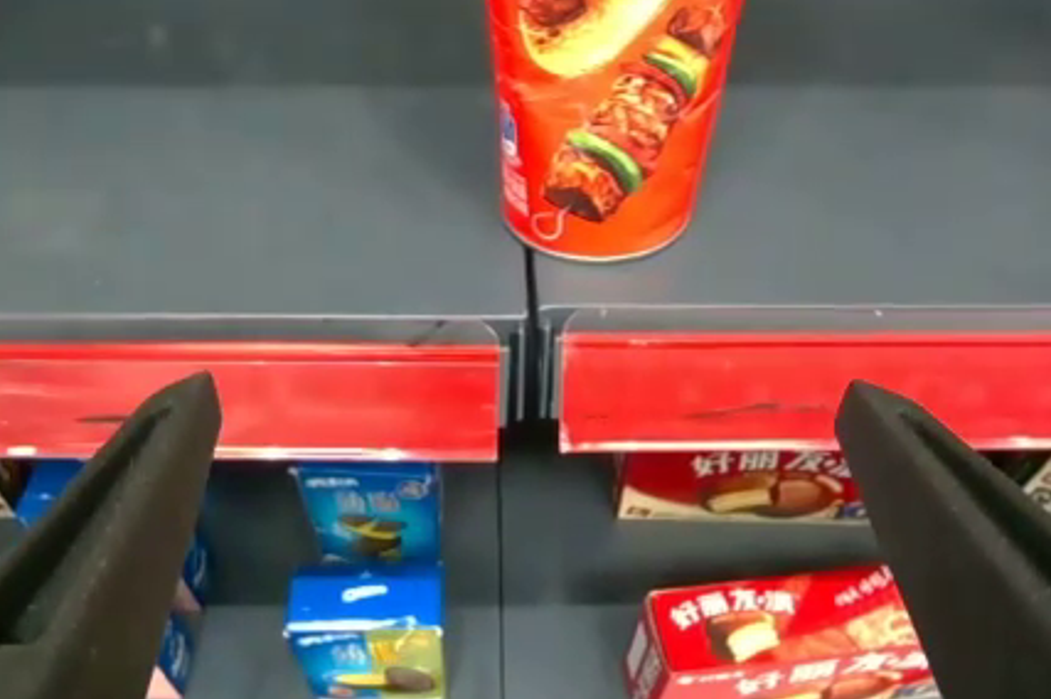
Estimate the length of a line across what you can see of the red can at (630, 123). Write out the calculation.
Real size: about 7.0 cm
Endpoints: (503, 123), (712, 123)
Size in the image = 712 - 503 = 209 px
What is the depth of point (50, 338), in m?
0.267
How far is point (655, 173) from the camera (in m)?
0.269
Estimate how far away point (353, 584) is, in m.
0.524
